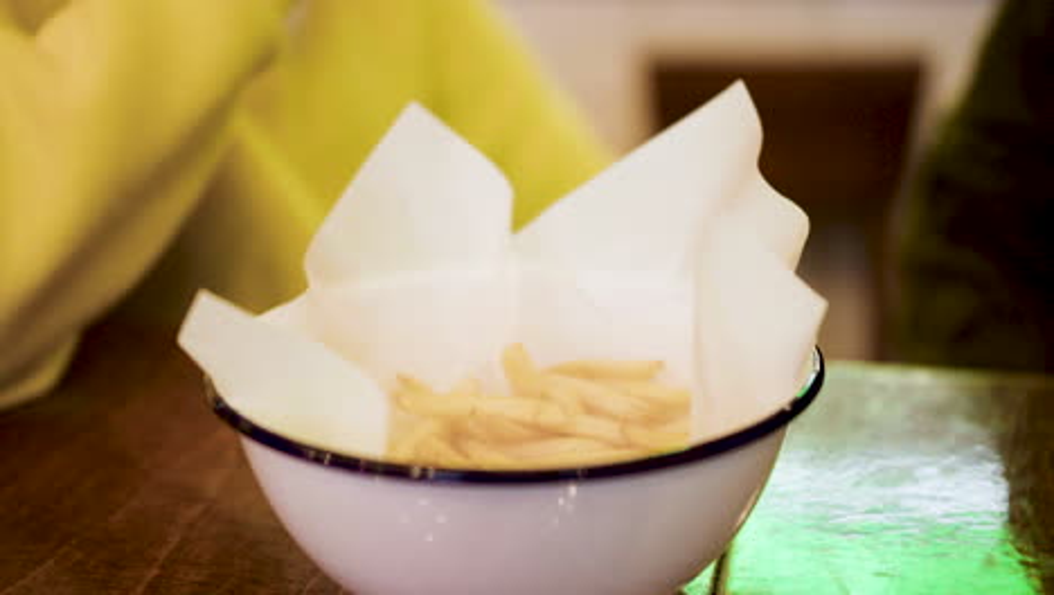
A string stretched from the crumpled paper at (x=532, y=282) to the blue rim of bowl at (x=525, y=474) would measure 13.2 centimeters.
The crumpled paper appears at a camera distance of 56.4 centimeters.
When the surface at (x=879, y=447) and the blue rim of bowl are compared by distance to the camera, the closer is the blue rim of bowl.
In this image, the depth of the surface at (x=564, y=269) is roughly 56.6 centimeters.
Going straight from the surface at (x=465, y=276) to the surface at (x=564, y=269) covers 3.0 centimeters.
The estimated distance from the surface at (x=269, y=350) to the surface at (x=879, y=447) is 24.6 centimeters.
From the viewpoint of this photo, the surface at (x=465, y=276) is 56.4 centimeters away.
